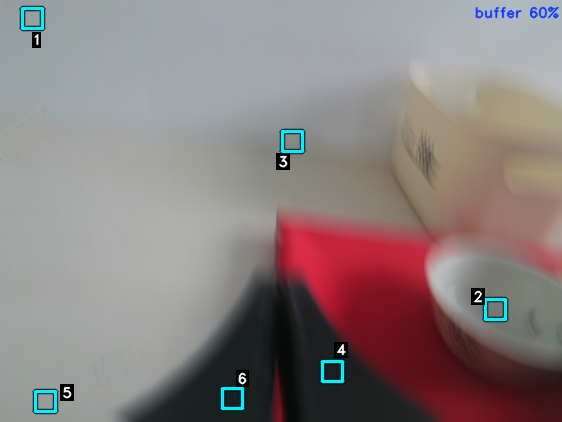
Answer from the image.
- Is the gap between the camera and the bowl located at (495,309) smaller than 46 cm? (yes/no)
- Yes
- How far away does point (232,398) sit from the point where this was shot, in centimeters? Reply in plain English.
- Point (232,398) is at a depth of 6.3 cm.
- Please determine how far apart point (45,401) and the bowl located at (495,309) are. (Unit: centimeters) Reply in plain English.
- Measured in 3D, the distance from point (45,401) to the bowl located at (495,309) is 32.4 cm.
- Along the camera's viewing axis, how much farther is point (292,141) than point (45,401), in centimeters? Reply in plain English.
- The front-to-back separation from point (45,401) back to point (292,141) is 36.3 cm.
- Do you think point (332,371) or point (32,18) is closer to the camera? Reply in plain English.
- Between point (32,18) and point (332,371), the nearer to the camera turns out to be point (332,371).
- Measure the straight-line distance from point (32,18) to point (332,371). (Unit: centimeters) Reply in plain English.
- The distance separating point (32,18) and point (332,371) is roughly 65.2 cm.
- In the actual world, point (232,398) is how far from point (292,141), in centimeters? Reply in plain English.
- The segment joining point (232,398) and point (292,141) has a length of 58.2 cm.
